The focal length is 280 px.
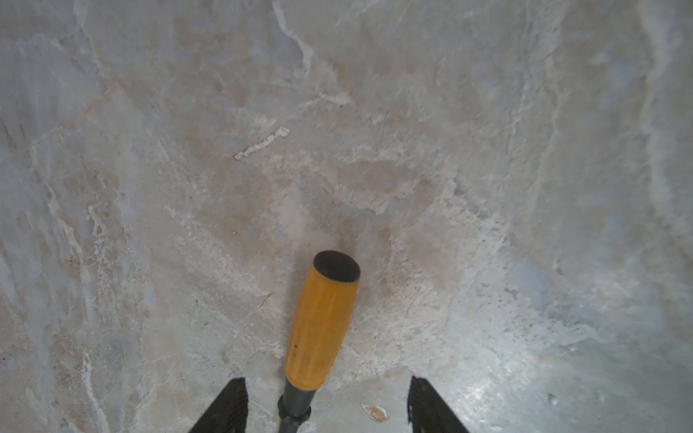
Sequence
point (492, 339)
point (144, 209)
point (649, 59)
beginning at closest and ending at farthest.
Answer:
point (649, 59) < point (492, 339) < point (144, 209)

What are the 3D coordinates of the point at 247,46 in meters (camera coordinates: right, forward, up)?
(-0.041, 0.117, 0.066)

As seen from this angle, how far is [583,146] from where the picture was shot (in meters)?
0.100

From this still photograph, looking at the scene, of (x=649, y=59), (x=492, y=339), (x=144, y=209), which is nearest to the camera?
(x=649, y=59)

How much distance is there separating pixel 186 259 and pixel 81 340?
0.104 meters

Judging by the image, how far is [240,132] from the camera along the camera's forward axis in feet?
0.405

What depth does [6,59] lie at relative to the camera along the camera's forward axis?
0.468 feet

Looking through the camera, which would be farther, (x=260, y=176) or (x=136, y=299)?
(x=136, y=299)

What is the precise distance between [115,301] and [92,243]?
0.034 m

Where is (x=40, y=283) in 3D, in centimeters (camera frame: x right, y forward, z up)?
(-19.4, 16.6, -4.0)

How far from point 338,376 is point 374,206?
80mm

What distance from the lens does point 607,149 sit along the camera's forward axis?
0.099 metres

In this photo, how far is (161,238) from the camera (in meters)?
0.142

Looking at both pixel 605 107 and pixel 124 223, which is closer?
pixel 605 107

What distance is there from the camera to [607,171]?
10.0 cm

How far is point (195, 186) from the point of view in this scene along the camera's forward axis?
0.436ft

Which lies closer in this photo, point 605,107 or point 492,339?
point 605,107

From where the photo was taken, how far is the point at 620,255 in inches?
4.10

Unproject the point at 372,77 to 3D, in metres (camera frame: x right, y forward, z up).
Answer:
(0.009, 0.109, 0.049)

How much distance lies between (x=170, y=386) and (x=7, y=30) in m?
0.199

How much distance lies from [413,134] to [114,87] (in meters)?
0.143

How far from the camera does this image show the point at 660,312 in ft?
0.344

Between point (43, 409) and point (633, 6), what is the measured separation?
0.372 meters
